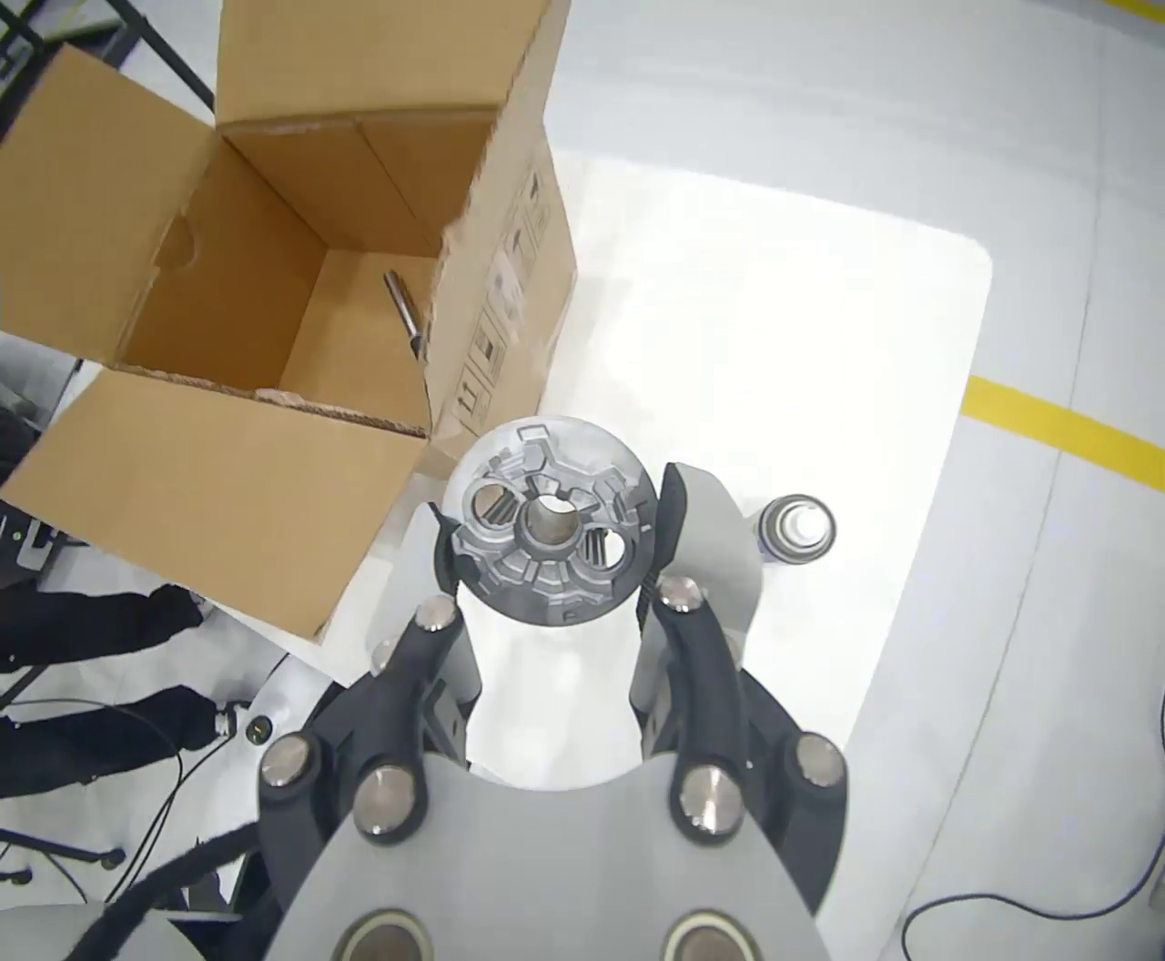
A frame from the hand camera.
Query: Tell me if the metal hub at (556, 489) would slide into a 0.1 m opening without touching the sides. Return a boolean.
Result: True
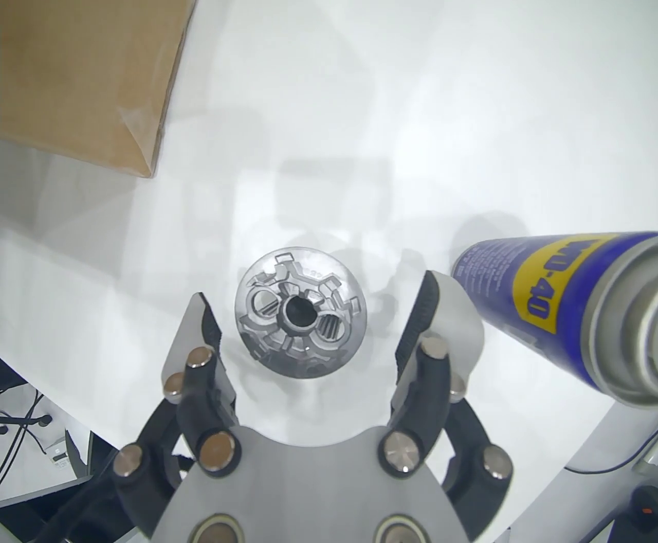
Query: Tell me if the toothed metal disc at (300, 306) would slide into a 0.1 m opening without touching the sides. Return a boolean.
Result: True
